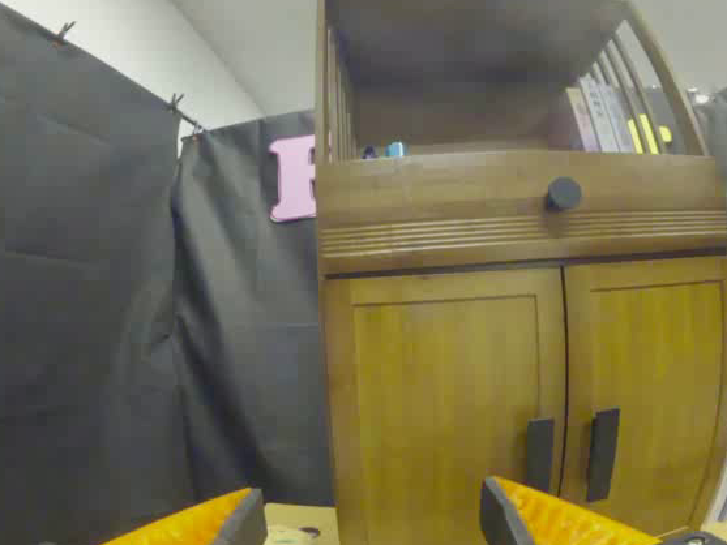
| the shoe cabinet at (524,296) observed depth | 37.1 centimeters |
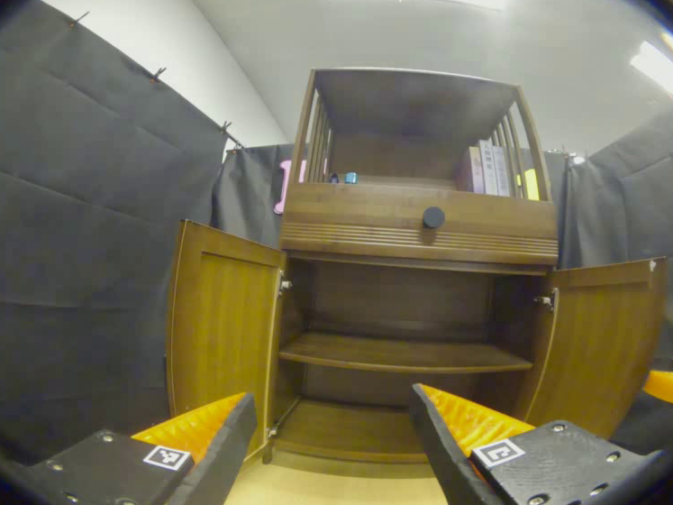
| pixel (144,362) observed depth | 84.3 centimeters |
